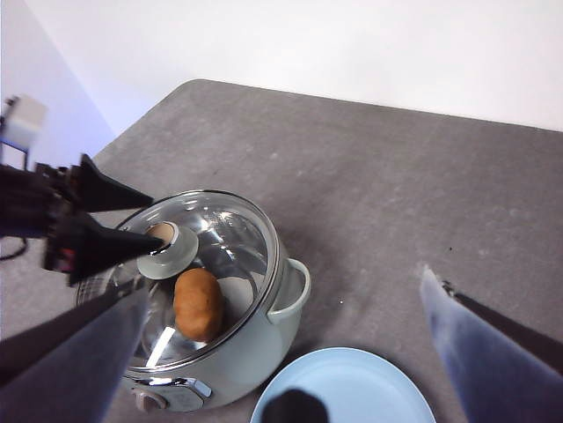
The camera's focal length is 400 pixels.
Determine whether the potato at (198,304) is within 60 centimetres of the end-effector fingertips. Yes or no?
yes
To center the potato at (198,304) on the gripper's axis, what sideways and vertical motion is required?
10.5 centimetres to the left, 19.9 centimetres down
